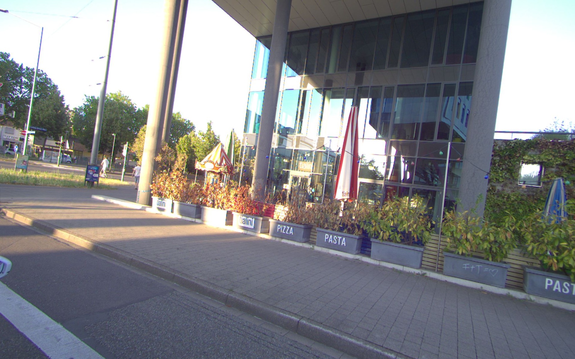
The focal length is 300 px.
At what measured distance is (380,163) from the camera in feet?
21.6

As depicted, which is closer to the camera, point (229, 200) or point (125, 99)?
point (229, 200)

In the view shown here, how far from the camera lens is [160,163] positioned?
12089 millimetres

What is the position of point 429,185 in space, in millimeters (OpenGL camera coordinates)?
(6535, 68, -13714)

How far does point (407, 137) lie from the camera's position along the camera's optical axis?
14278 mm

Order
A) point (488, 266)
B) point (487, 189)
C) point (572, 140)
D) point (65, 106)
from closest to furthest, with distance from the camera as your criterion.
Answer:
point (488, 266) → point (487, 189) → point (572, 140) → point (65, 106)

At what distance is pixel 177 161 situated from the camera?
12263 millimetres

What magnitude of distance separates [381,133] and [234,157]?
767cm

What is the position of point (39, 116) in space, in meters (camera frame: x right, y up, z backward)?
(-40.04, 11.04, -47.54)

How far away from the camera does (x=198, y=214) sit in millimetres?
9023

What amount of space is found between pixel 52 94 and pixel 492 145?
63425 millimetres

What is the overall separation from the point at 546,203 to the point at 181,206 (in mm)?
15056

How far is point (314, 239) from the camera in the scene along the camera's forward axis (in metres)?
7.52

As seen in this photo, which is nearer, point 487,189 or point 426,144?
point 487,189

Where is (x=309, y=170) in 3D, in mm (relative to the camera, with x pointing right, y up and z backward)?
(1206, 965, -17265)

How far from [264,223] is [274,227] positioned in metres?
0.43

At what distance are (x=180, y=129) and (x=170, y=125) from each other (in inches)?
2581

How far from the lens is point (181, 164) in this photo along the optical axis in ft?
39.0

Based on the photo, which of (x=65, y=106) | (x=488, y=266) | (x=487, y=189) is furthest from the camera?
(x=65, y=106)

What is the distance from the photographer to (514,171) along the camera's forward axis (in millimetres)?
16243

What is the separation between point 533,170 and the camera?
16178mm

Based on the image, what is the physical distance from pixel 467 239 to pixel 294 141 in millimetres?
12828

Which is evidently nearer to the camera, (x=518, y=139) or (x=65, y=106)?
(x=518, y=139)
